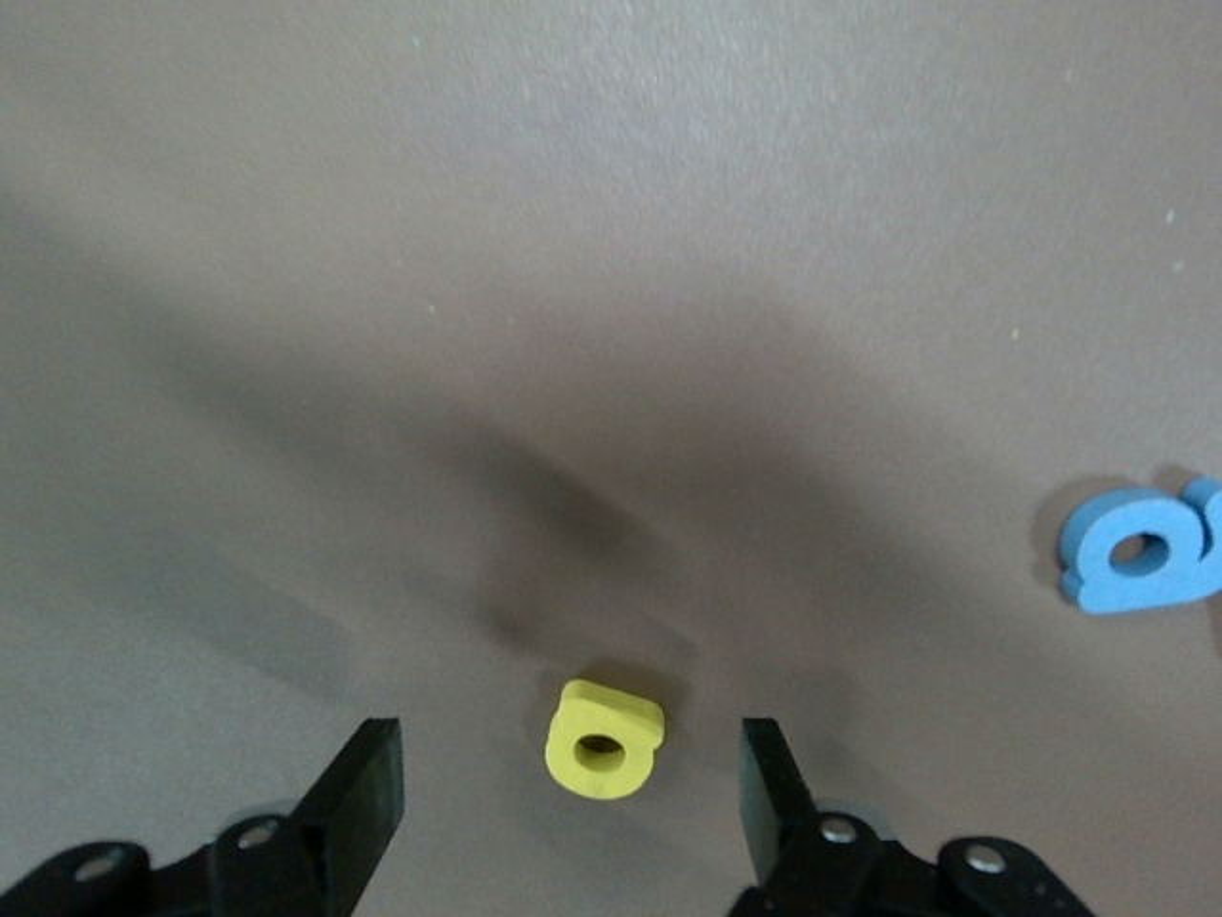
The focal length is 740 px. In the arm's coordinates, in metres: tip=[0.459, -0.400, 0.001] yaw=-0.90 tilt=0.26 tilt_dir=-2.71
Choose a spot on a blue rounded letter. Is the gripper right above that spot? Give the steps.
Blue rounded letter: at (1138, 551)
Going straight down, the gripper lands at: (570, 745)
Error right in the image ≈ 0.116 m
Error up in the image ≈ 0.046 m
Image right, in the arm's axes = (cos(yaw), sin(yaw)) = (cos(-0.90), sin(-0.90)) = (0.622, -0.783)
Image up, in the arm's axes = (-sin(yaw), cos(yaw)) = (0.783, 0.622)
Move = error right × image right + error up × image up = 0.116 × (0.622, -0.783) + 0.046 × (0.783, 0.622) = (0.108, -0.062) m
Target = tip + move = (0.459, -0.400) + (0.108, -0.062) = (0.567, -0.462) m
Distance to move = √(0.108² + (-0.062)²) = 0.125 m
Lined up (within 0.02 m)? 0.125 ≥ 0.02, so no
